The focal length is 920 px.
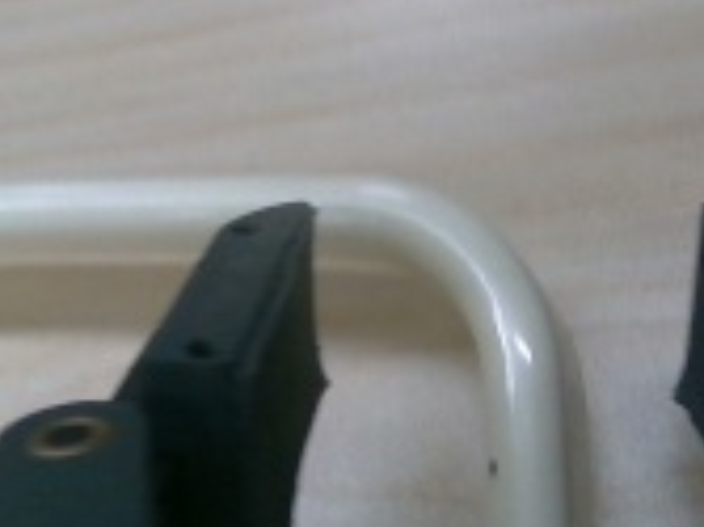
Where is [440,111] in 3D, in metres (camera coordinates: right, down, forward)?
(0.015, -0.026, 0.155)

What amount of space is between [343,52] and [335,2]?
1.3 cm

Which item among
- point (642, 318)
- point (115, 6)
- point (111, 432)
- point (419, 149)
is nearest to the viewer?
point (111, 432)

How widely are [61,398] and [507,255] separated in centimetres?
7.5

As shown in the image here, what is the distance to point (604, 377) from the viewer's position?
0.128 meters

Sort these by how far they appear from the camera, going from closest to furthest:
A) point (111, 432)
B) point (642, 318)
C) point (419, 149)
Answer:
point (111, 432) < point (642, 318) < point (419, 149)

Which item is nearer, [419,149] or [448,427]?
[448,427]

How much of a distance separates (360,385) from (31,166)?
8.0 cm

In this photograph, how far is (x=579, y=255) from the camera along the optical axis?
0.449ft

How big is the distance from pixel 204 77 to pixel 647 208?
0.086 metres

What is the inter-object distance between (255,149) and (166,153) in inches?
0.67

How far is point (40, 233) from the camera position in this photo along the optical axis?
153 mm

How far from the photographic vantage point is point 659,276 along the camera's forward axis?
132mm

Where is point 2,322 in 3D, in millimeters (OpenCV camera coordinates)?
(-59, 10, 161)

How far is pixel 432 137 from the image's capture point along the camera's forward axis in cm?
15.4

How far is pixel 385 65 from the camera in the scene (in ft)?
0.536

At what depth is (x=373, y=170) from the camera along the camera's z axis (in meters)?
0.154

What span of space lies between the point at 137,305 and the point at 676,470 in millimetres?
88

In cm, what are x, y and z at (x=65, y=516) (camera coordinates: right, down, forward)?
(-1.8, 1.6, 6.1)

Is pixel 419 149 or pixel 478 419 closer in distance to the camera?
pixel 478 419

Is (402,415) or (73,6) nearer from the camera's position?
(402,415)

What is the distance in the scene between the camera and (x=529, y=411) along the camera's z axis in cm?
12.0

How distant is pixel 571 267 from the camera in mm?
136
